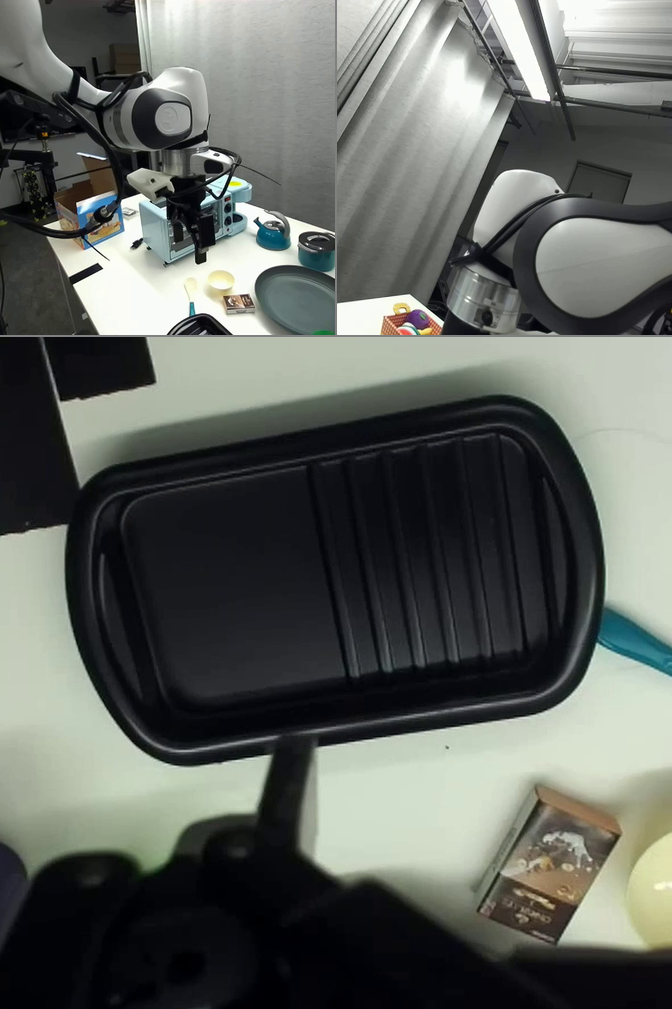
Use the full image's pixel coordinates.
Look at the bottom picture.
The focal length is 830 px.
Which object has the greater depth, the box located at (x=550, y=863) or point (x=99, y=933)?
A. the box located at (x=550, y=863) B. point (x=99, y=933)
A
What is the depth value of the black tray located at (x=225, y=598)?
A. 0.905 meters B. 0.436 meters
B
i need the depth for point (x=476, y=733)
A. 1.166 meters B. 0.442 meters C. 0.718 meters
B
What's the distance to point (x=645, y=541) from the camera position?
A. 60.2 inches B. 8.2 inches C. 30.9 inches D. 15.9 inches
D
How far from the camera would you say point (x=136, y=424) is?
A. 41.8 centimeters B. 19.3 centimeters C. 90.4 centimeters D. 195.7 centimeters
A
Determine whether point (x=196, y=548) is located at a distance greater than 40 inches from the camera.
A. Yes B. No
B
